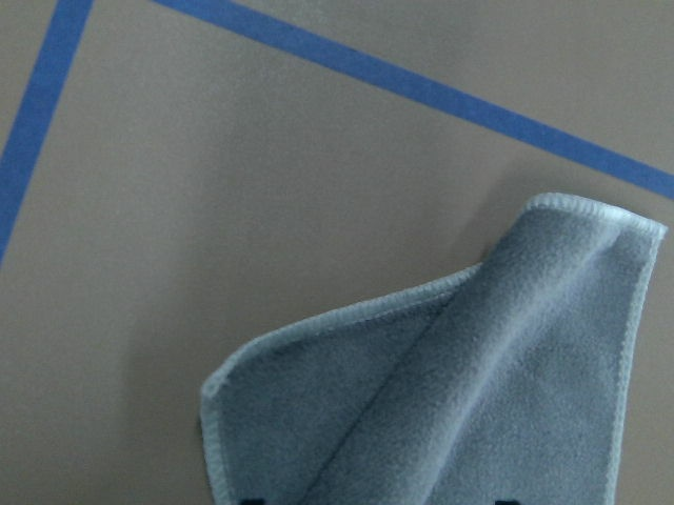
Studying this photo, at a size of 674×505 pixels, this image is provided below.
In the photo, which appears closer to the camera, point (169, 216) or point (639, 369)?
point (169, 216)

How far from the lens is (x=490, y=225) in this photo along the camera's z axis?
190mm

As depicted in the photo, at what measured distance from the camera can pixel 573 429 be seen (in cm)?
19.5

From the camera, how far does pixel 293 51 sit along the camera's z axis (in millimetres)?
174

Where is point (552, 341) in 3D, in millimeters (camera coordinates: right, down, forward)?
(84, 36, 191)

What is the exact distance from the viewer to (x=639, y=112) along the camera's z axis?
0.682 feet

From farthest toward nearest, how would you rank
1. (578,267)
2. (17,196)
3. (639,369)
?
(639,369) → (578,267) → (17,196)

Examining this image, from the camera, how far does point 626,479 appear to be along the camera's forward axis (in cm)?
20.3

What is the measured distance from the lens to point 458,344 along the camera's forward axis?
167mm

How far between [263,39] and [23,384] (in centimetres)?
13.9

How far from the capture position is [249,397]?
16.7cm

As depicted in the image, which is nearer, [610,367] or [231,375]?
[231,375]

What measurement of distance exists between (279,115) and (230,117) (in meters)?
0.017

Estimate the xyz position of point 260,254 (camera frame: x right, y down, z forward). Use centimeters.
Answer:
(-2.7, 0.1, 17.0)

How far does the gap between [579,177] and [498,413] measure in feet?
0.332

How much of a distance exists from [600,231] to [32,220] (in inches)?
7.79

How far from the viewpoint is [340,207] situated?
17.7cm

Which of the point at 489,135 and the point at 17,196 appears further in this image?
the point at 489,135

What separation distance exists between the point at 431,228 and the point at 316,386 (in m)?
0.072

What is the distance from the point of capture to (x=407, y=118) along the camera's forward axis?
183mm

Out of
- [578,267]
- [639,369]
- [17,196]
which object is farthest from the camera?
[639,369]

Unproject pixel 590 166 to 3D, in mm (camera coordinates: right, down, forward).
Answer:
(104, -35, 202)

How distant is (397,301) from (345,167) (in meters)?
0.052
